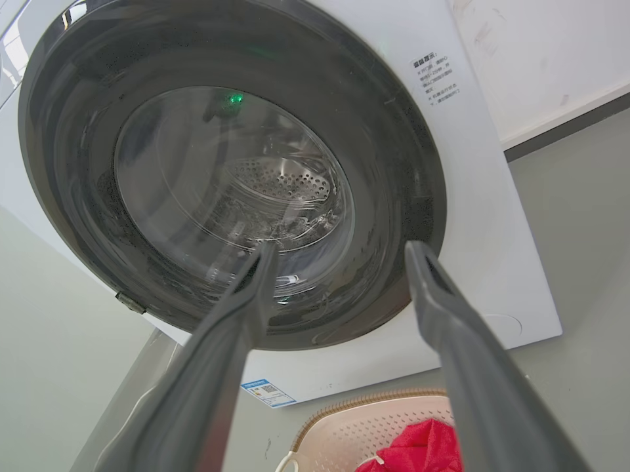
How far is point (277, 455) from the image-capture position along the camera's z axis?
2.340 feet

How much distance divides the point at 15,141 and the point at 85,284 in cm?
92.5

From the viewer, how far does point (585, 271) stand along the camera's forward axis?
22.59 inches

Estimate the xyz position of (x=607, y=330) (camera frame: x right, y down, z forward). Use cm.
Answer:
(47.4, 15.4, 48.6)

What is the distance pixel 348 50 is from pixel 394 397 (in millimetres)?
461

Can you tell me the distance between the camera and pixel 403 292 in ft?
1.37

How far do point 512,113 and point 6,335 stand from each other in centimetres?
163.6

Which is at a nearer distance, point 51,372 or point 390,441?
point 390,441

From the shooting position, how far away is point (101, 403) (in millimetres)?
1158

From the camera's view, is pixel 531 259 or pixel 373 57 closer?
pixel 373 57

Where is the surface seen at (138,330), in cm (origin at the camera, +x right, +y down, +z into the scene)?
(-68.9, 36.9, 131.1)

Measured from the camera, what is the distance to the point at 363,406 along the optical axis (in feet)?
1.67

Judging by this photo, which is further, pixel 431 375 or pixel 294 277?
pixel 431 375

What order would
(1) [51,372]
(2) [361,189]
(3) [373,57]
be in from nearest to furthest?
(3) [373,57] < (2) [361,189] < (1) [51,372]

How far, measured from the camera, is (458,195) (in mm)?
370

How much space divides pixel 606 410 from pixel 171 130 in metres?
0.69

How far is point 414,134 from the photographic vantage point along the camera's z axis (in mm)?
288

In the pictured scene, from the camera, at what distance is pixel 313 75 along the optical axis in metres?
0.28

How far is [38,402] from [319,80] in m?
1.32

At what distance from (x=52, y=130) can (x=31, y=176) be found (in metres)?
0.08

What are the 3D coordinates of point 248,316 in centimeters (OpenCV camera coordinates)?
(-1.8, 2.2, 9.0)

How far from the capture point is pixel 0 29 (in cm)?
34.5

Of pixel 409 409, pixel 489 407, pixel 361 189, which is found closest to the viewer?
pixel 489 407
